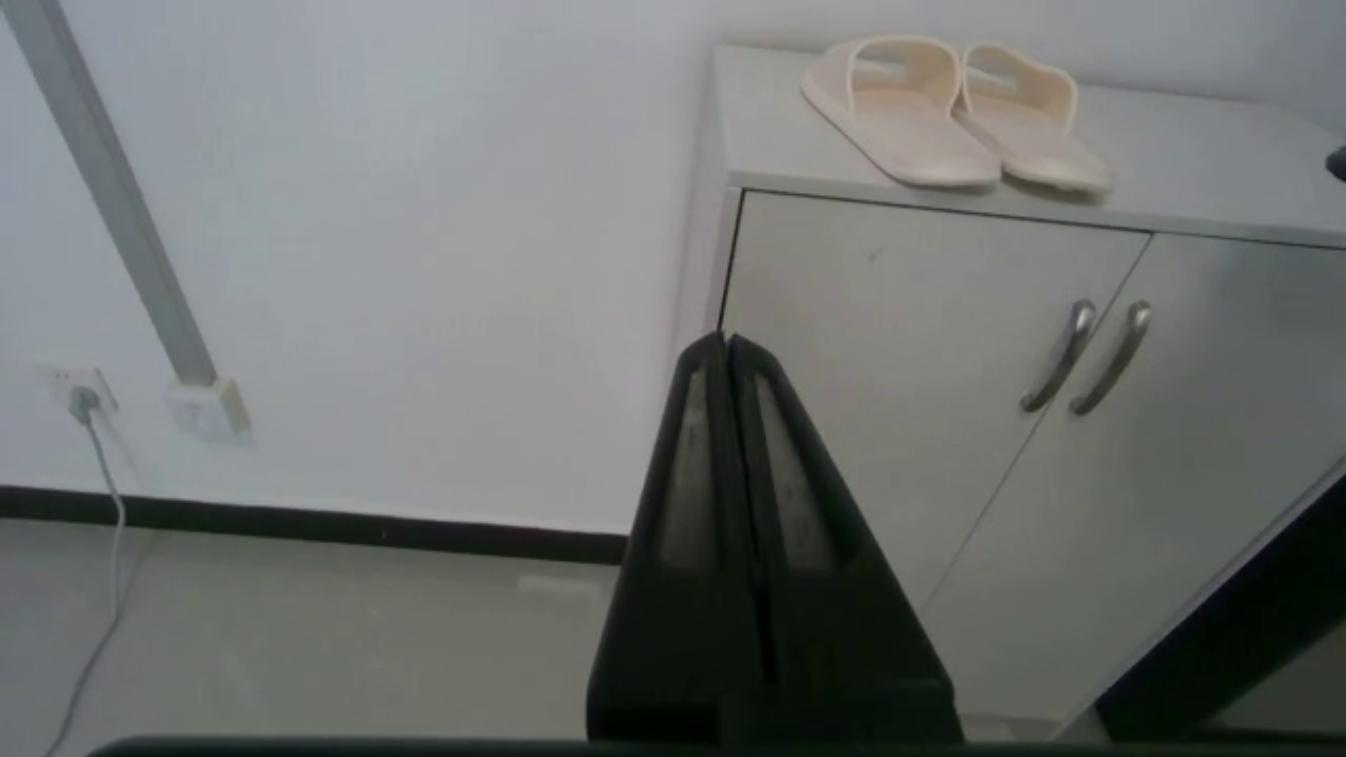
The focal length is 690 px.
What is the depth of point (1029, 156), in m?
0.356
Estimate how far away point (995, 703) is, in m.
0.739
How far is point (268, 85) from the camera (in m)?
0.577
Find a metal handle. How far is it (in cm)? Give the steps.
Position in the image: (1073, 343)
Edge pixels: (1033, 410), (1092, 303)
Apparent span = √((1092 - 1033)² + (410 - 303)²) = 122 px
Physical span ≈ 7.8 cm
Depth = focal length × physical span / apparent span = 690 × 7.8 / 122 = 44.1 cm
